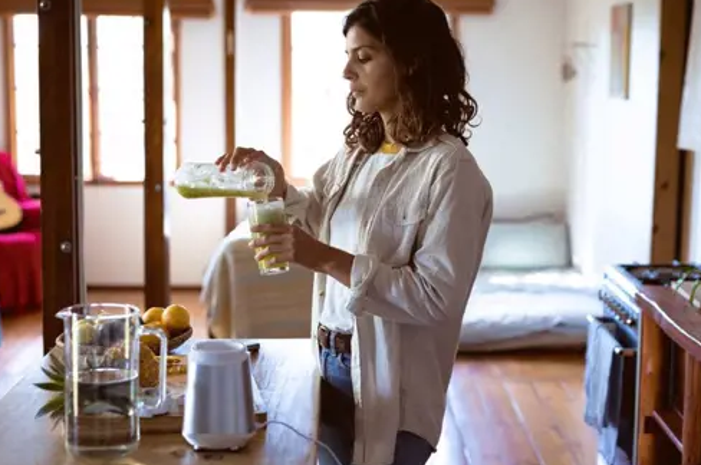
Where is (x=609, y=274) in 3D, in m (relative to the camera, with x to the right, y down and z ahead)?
(0.85, 0.14, 3.76)

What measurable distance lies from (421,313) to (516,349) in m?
4.36

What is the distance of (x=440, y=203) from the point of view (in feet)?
6.61

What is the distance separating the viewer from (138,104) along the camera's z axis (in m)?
8.20

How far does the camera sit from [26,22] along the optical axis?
8156mm

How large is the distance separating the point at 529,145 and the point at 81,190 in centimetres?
578

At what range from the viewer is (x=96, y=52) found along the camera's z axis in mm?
8157

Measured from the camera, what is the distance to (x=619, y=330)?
366 cm

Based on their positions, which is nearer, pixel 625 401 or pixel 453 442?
pixel 625 401

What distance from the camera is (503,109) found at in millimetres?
8221

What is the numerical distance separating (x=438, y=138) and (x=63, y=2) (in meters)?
1.04

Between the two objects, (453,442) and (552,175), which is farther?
(552,175)

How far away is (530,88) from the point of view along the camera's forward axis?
8187 mm

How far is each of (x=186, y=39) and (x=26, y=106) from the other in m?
1.22

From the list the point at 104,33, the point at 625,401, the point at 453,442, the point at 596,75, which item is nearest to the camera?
the point at 625,401

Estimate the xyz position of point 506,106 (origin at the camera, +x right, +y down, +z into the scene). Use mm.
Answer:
(1108, -893, 8213)

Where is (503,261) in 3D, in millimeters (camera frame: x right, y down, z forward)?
(1023, 197, 7721)

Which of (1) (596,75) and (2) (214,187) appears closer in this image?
(2) (214,187)

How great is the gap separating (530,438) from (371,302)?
288 cm

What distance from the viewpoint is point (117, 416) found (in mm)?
1811

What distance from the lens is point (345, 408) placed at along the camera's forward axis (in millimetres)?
2163

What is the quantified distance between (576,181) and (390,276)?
5903 millimetres

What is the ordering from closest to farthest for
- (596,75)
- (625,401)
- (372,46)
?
(372,46)
(625,401)
(596,75)
